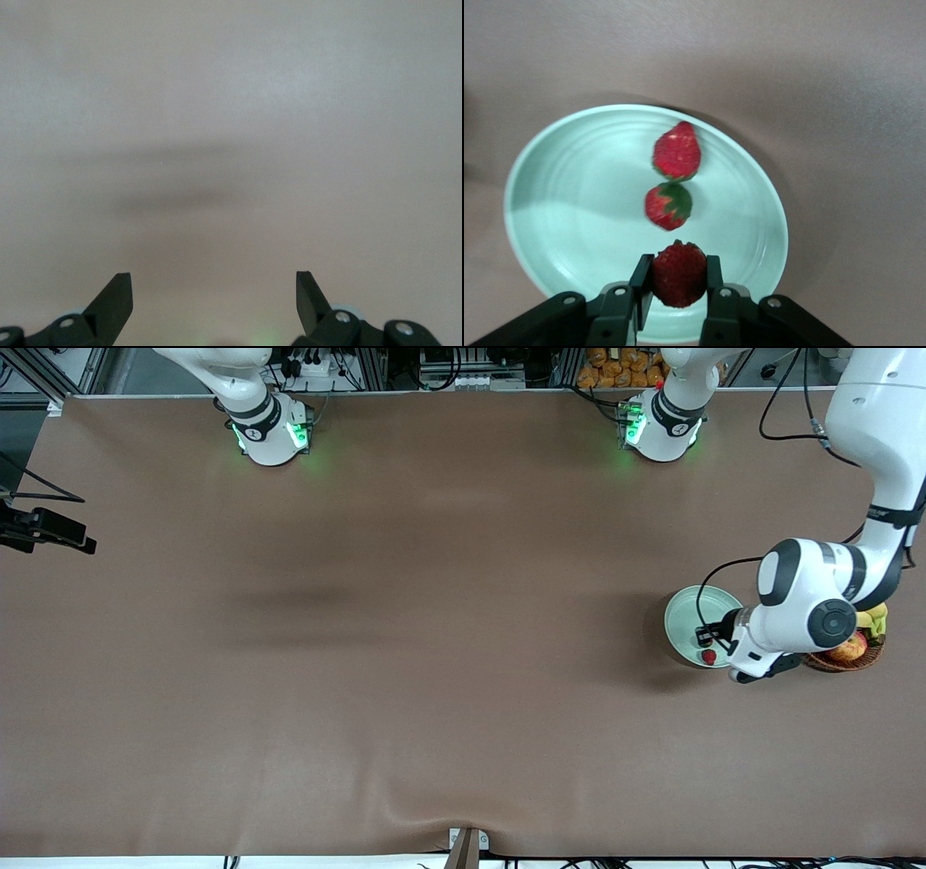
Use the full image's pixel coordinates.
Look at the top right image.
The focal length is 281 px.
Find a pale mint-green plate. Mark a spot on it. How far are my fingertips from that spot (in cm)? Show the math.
Where the fingertips would meet: at (679, 281), depth ≈ 16.4 cm
Pale mint-green plate: at (573, 202), depth ≈ 21.5 cm
Forward = object depth - fingertip depth = 21.5 - 16.4 = 5.1 cm
Right of the fingertips ≈ -8.5 cm
Down from the fingertips ≈ -4.2 cm
Distance = sqrt(forward^2 + right^2 + down^2) = sqrt(5.1^2 + (-8.5)^2 + (-4.2)^2) = 10.8 cm
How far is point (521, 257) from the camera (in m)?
0.21
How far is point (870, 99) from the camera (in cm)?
17.0
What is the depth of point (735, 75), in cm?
17.2
